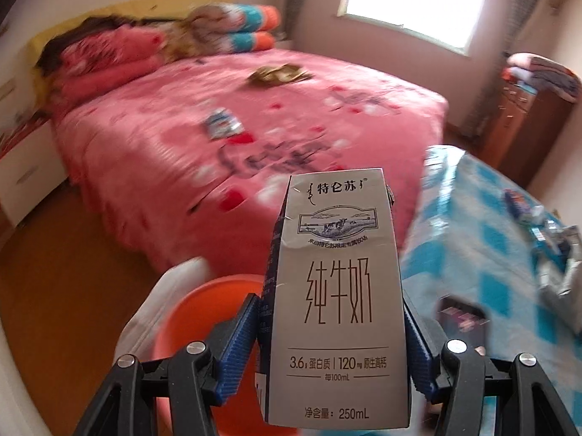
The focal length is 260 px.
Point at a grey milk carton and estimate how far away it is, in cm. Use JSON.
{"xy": [336, 292], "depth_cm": 10.2}
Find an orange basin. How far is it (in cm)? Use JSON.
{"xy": [192, 326], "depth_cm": 27.5}
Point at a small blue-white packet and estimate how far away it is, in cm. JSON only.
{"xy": [222, 123], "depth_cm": 61.2}
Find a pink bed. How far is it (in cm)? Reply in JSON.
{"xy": [246, 125], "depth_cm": 65.0}
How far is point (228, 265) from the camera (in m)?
0.413
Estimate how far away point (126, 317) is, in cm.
66.5
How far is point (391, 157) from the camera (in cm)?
62.9
